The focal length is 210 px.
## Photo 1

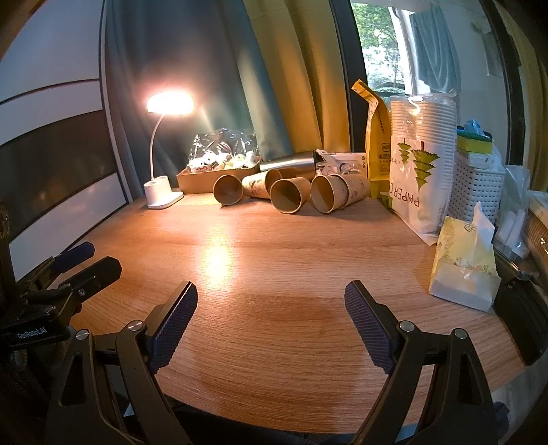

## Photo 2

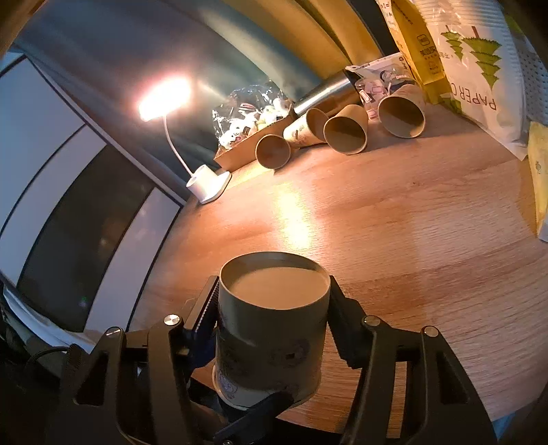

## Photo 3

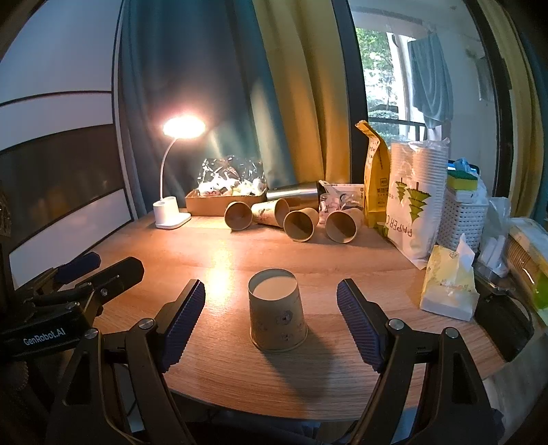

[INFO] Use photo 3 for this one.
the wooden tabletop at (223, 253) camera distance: 442 millimetres.
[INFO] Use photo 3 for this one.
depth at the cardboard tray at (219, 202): 619 millimetres.
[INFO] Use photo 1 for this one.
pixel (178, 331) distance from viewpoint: 83 millimetres.
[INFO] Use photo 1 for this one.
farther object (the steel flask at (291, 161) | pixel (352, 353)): The steel flask at (291, 161).
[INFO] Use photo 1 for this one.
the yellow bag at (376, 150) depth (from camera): 384 millimetres.
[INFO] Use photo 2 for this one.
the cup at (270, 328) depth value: 77 millimetres.
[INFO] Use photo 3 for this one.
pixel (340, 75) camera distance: 453 millimetres.
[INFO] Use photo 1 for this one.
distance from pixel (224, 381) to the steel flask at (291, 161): 511 millimetres.
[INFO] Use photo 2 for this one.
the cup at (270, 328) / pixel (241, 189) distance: 436 millimetres.
